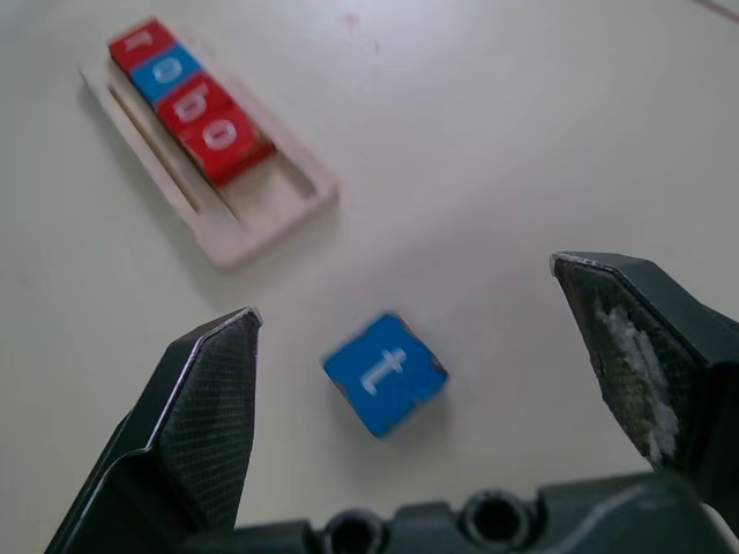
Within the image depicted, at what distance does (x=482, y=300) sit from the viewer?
6.38 inches

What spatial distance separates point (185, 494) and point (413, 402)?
8.0 cm

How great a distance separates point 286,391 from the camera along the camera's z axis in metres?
0.15

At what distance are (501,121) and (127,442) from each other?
0.632ft

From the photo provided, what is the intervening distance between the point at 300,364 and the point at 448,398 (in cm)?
4.9

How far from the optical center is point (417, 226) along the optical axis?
17.9 centimetres

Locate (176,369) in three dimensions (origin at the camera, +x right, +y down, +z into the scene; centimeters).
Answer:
(-2.9, 1.5, 7.2)

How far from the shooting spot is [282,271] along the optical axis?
17.1 centimetres

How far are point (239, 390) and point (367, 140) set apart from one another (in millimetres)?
141

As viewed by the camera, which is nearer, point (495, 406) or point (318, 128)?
point (495, 406)

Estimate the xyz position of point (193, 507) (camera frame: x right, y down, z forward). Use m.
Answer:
(-0.024, 0.033, 0.065)

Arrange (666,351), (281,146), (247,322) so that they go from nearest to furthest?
(666,351) → (247,322) → (281,146)

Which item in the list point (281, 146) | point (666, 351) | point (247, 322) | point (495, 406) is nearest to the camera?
point (666, 351)

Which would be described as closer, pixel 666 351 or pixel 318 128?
pixel 666 351

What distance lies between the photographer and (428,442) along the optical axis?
5.50 inches

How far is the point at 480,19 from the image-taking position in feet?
0.75

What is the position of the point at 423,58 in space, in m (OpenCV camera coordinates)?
(0.030, -0.108, 0.223)

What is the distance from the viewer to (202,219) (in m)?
0.18

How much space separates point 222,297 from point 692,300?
0.14m

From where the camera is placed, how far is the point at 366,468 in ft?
0.45

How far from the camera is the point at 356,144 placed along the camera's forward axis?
0.20m

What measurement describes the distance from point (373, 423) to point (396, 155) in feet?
0.38

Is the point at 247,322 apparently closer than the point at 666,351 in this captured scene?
No
